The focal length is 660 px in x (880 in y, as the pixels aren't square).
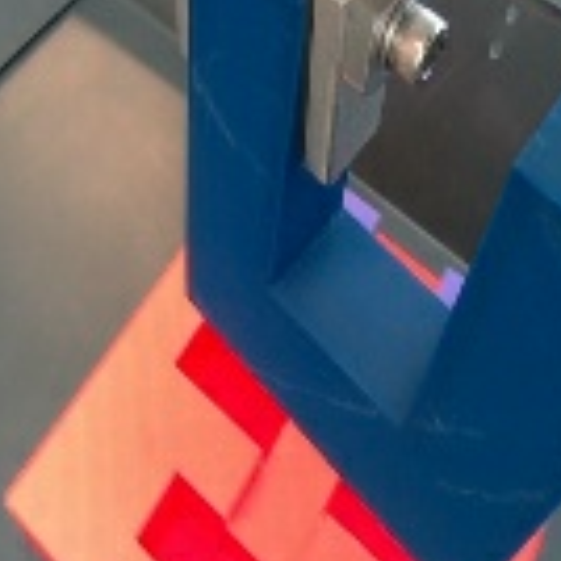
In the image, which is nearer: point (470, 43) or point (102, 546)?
point (102, 546)

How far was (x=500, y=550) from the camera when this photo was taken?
147 mm

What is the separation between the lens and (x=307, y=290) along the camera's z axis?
0.539 feet

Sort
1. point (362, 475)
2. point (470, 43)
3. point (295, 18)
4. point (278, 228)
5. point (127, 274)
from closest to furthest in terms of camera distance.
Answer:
point (295, 18) → point (278, 228) → point (362, 475) → point (470, 43) → point (127, 274)

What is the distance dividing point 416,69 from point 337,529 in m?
0.264

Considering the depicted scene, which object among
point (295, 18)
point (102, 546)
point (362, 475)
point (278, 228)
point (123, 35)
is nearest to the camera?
point (295, 18)

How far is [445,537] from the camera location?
160 millimetres

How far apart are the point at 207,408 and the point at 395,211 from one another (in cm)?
20.7

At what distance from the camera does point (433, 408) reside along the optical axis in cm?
13.9

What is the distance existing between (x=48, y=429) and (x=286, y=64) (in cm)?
32.9

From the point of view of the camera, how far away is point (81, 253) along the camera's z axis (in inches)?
17.73

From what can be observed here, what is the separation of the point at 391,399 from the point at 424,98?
32.3 centimetres

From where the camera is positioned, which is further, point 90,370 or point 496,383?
point 90,370

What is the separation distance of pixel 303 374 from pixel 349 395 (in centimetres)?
1.5

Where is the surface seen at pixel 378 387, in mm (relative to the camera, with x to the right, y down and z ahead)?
(23, 18, 155)

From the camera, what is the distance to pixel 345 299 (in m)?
0.164

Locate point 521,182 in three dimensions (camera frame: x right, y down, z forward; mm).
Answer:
(36, -11, 100)

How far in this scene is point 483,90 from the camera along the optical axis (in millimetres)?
421

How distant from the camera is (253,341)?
0.180 meters

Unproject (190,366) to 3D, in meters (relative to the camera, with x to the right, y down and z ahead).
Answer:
(-0.056, 0.039, 0.404)

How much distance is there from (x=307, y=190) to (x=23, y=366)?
0.318 m

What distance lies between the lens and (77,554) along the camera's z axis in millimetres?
325
